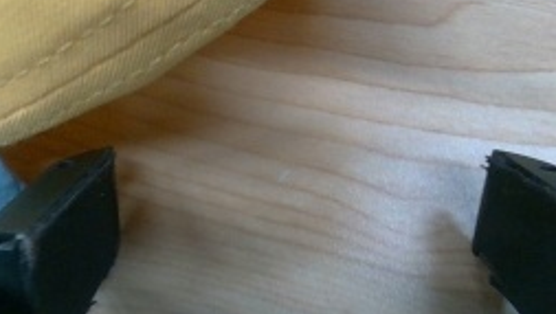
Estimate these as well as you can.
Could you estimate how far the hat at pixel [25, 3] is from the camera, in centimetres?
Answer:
7 cm.
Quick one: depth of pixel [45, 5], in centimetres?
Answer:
7 cm.
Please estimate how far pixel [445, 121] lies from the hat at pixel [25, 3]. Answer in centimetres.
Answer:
10 cm.
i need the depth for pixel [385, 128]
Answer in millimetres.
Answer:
120 mm.
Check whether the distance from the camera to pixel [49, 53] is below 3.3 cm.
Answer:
No.
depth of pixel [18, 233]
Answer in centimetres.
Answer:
6 cm.
